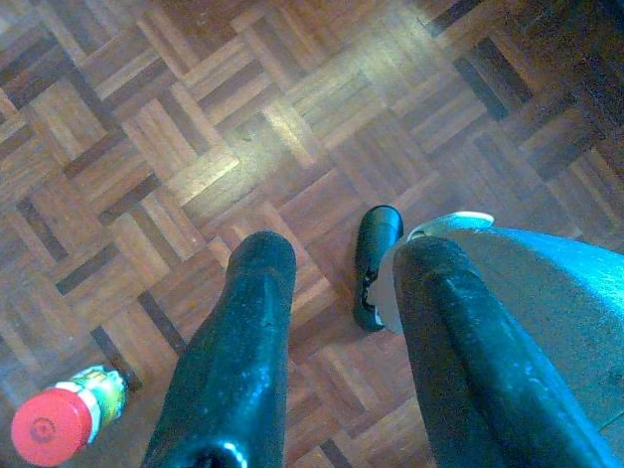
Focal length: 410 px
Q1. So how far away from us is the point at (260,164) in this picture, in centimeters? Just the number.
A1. 66.0

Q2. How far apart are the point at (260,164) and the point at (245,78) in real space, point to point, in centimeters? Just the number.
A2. 14.6

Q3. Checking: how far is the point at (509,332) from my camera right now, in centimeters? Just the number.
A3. 6.1

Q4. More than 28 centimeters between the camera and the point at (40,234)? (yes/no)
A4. yes

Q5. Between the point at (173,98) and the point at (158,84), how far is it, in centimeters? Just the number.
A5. 3.6

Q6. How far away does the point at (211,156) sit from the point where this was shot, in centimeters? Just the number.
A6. 66.6

